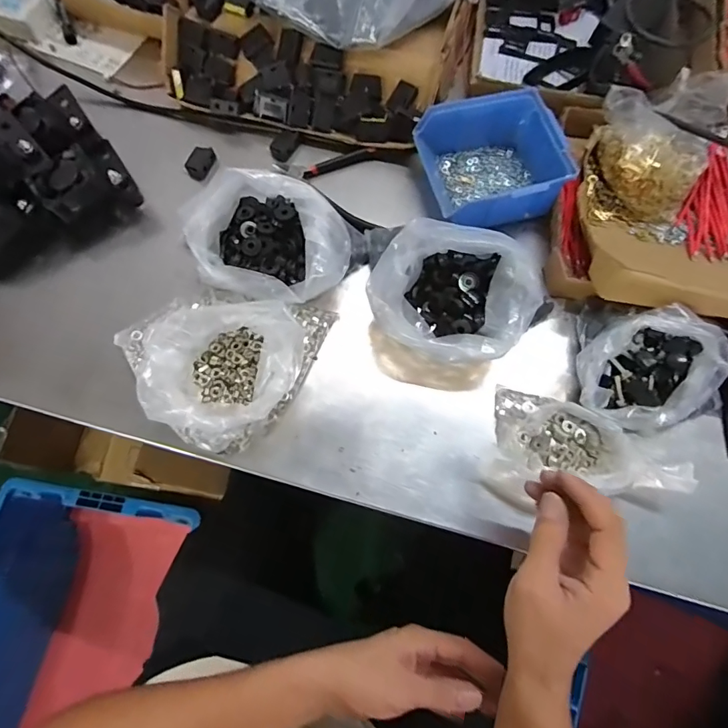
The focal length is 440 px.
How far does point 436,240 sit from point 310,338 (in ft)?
0.48

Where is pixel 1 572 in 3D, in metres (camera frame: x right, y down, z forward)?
(-0.700, 0.402, 0.853)

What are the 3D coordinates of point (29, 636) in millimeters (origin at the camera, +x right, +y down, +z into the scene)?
(-717, 584, 947)

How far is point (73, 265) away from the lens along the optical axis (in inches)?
18.99

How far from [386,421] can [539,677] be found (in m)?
0.21

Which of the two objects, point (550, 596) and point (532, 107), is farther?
point (532, 107)

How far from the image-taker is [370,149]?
19.90 inches

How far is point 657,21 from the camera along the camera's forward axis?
54.4 centimetres

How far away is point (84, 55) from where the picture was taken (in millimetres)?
575

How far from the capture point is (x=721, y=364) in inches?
13.90

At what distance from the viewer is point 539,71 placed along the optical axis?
1.770ft

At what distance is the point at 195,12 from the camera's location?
518 mm

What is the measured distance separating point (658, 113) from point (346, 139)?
33.9 centimetres

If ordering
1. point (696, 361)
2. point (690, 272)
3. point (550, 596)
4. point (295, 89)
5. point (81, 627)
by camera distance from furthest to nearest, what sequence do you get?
point (81, 627), point (295, 89), point (690, 272), point (696, 361), point (550, 596)

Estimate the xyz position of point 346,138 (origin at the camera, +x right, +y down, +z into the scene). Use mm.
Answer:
(-20, -260, 509)

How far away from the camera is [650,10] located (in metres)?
0.54

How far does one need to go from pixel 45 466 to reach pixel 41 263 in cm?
62.4

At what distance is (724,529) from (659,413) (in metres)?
0.13

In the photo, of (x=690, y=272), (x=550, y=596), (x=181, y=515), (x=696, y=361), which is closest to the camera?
(x=550, y=596)

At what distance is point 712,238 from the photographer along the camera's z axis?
452 mm

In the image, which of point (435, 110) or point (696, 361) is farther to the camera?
point (435, 110)

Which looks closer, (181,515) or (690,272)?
(690,272)

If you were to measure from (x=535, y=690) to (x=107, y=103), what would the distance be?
0.74m
